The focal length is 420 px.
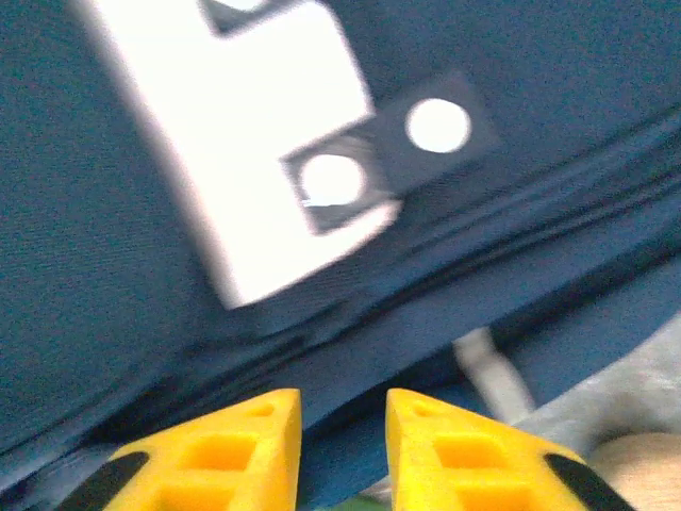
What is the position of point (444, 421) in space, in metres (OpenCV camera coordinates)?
(0.018, 0.031, 0.075)

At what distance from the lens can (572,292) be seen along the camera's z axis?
14.2 centimetres

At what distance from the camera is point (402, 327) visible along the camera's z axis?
0.134 m

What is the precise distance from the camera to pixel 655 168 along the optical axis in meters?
0.133

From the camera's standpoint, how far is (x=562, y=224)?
135 mm

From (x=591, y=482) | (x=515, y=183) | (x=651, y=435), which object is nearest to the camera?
(x=591, y=482)

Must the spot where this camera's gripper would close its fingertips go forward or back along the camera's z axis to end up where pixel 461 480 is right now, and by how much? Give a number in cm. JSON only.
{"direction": "back", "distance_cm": 3.5}

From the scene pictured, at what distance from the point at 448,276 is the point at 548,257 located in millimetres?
34

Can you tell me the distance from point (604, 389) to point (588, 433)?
0.023 metres

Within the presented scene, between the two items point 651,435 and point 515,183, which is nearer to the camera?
point 515,183

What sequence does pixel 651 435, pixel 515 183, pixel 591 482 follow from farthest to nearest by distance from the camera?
1. pixel 651 435
2. pixel 515 183
3. pixel 591 482

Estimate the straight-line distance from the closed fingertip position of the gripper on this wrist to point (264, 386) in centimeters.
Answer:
5.0

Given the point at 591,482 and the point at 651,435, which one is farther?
the point at 651,435

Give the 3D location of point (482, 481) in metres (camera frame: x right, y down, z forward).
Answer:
(0.020, 0.033, 0.058)

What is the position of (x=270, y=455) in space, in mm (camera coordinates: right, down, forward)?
(-11, 31, 64)

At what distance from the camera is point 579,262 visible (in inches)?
5.37

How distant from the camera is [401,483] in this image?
0.077 meters

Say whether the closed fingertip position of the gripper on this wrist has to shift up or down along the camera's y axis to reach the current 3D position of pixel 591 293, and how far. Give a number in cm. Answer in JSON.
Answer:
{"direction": "up", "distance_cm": 2.1}

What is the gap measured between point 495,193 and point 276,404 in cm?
8.9

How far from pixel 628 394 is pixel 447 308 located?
0.124m

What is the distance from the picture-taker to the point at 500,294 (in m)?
0.135

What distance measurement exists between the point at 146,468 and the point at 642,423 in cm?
22.1

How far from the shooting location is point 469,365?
0.142m

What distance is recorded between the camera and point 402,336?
13.4 centimetres

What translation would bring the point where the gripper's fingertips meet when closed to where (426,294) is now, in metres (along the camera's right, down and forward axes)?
(0.026, -0.021, 0.042)

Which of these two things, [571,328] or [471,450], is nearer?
[471,450]
